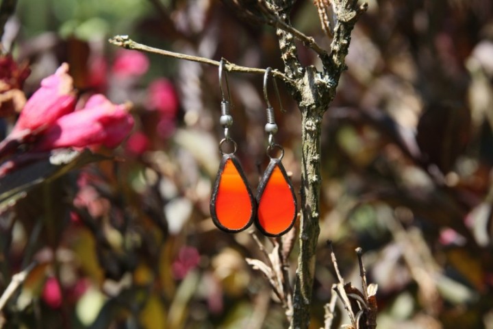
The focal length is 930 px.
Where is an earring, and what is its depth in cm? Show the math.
Position in the image: (230, 178)
Edges: (222, 59), (234, 232)
Apparent size = sqrt((234 - 222)^2 + (232 - 59)^2) = 173 px
Real size ≈ 4.1 cm
Distance from the camera = focal length * real size / apparent size = 930 * 4.1 / 173 = 22.0 cm
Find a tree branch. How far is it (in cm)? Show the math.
Position in the image: (204, 60)
Edges: (109, 40), (294, 82)
Apparent size = sqrt((294 - 109)^2 + (82 - 40)^2) = 190 px
Real size ≈ 4.3 cm
Distance from the camera = focal length * real size / apparent size = 930 * 4.3 / 190 = 21.0 cm
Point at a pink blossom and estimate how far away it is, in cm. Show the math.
Position in the image: (88, 127)
Edges: (35, 144), (131, 115)
Apparent size = sqrt((131 - 35)^2 + (144 - 115)^2) = 100 px
Real size ≈ 2.9 cm
Distance from the camera = focal length * real size / apparent size = 930 * 2.9 / 100 = 27.0 cm
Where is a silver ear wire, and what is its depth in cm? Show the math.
Position in the image: (224, 103)
Edges: (222, 58), (227, 140)
Apparent size = sqrt((227 - 222)^2 + (140 - 58)^2) = 82 px
Real size ≈ 2.0 cm
Distance from the camera = focal length * real size / apparent size = 930 * 2.0 / 82 = 22.7 cm
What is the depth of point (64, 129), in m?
0.266
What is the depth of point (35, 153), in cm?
26.3
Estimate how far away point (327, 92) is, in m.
0.215
